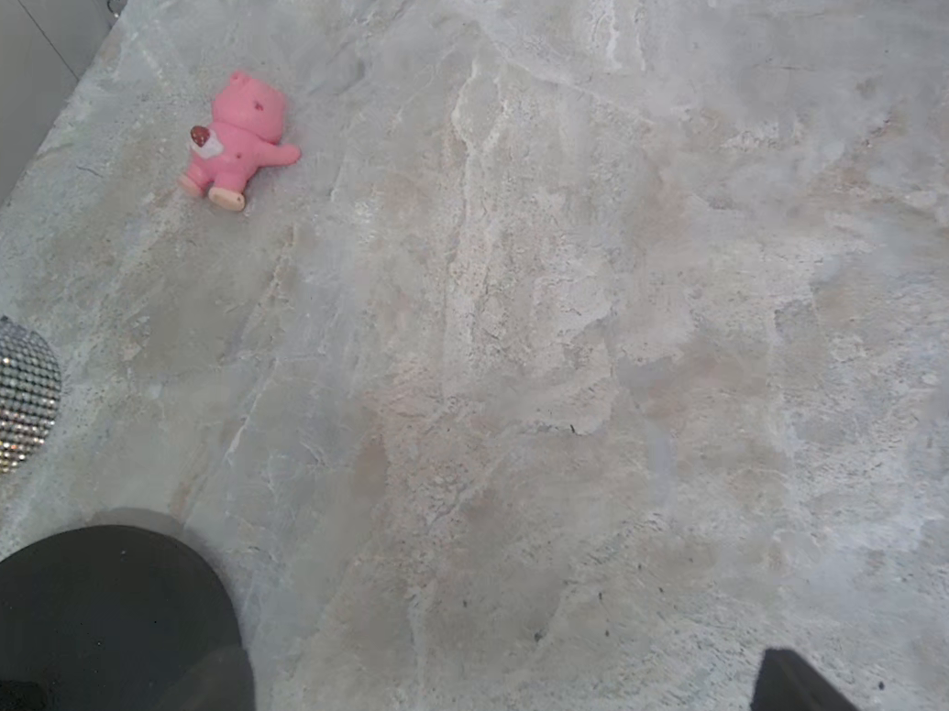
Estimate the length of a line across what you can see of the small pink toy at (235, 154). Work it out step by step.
Actual size ≈ 6.0 cm
Opposite edges: (206, 195), (281, 94)
Apparent size = sqrt((281 - 206)^2 + (195 - 94)^2) = 126 px
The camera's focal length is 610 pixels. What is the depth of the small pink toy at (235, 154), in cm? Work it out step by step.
Distance from the camera = focal length * actual size / apparent size = 610 * 6.0 / 126 = 29.0 cm
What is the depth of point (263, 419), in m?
0.247
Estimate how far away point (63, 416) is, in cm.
25.4
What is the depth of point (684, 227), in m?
0.281
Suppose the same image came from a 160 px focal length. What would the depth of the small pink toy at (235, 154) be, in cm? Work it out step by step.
Distance from the camera = focal length * actual size / apparent size = 160 * 6.0 / 126 = 7.6 cm
